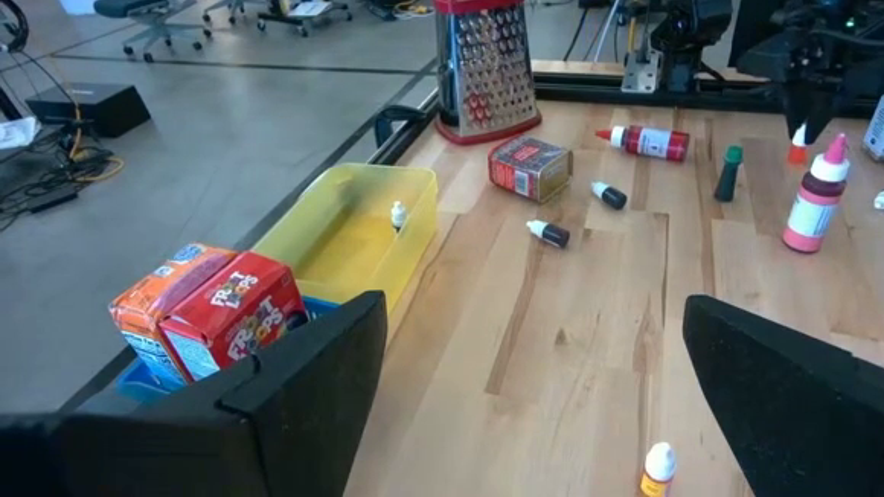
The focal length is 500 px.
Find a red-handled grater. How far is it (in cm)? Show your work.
Pixel: (490, 110)
Opposite edges: (439, 46), (526, 43)
Size in pixels = sqrt((526 - 439)^2 + (46 - 43)^2) = 87 px
Physical size ≈ 10.3 cm
Depth = focal length * physical size / size in pixels = 500 * 10.3 / 87 = 59.2 cm
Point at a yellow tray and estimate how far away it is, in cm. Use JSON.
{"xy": [333, 238], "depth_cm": 48.9}
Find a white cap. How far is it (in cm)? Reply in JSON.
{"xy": [662, 461], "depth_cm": 27.4}
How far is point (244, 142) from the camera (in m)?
2.185
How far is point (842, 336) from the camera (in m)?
0.353
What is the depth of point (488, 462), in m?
0.317
